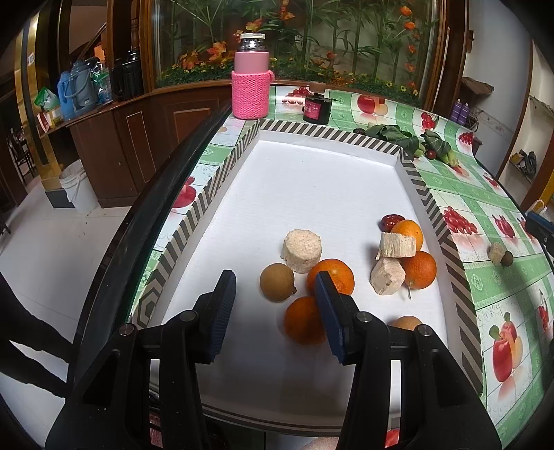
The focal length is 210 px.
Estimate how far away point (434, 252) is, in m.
0.155
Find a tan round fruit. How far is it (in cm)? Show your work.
Pixel: (277, 277)
Edge pixels: (274, 263), (280, 301)
Size in pixels = √((280 − 274)² + (301 − 263)²) = 38 px
Actual size ≈ 2.4 cm
Depth = focal length × actual size ÷ size in pixels = 210 × 2.4 ÷ 38 = 13.3 cm
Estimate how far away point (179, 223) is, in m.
0.126
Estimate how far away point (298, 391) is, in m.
0.090
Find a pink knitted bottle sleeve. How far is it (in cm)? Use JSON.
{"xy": [251, 88], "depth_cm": 32.3}
